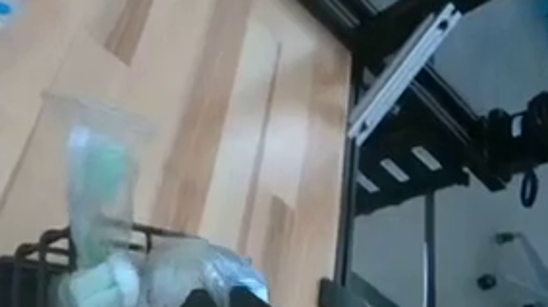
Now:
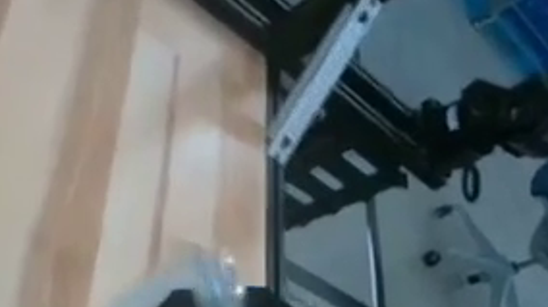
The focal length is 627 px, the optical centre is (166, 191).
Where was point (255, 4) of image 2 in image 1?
[348, 7]
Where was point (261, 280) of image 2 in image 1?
[333, 236]
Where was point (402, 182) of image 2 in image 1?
[464, 181]
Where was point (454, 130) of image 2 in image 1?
[517, 137]
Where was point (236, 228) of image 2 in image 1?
[316, 195]
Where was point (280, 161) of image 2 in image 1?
[357, 142]
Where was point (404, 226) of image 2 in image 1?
[462, 246]
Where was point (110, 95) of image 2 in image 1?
[226, 69]
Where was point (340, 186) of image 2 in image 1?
[406, 178]
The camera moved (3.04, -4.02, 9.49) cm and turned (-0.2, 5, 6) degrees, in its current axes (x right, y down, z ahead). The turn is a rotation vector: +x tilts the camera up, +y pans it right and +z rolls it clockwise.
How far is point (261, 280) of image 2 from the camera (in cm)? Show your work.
Match in image 1: (333, 236)
Lens distortion: small
Corrected for the turn = (333, 236) rotated by (0.2, -5, -6) degrees = (279, 218)
Shift in y = 218 − 280 = -62 px
Pixels from centre = 218 − 191 = 27 px
Depth = (focal length × move down − pixels from centre × move ahead) ÷ shift = (627 × (-4.02) − 27 × 9.49) ÷ (-62) = (-2520.54 − 256.23) ÷ (-62) = -2776.77 ÷ (-62) = 44.8 cm
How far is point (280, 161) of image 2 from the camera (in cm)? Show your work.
Match in image 1: (357, 142)
Lens distortion: small
Corrected for the turn = (357, 142) rotated by (0.2, -5, -6) degrees = (293, 124)
Shift in y = 124 − 161 = -37 px
Pixels from centre = 124 − 191 = -67 px
Depth = (focal length × move down − pixels from centre × move ahead) ÷ shift = (627 × (-4.02) − (-67) × 9.49) ÷ (-37) = (-2520.54 − (-635.83)) ÷ (-37) = -1884.71 ÷ (-37) = 50.9 cm
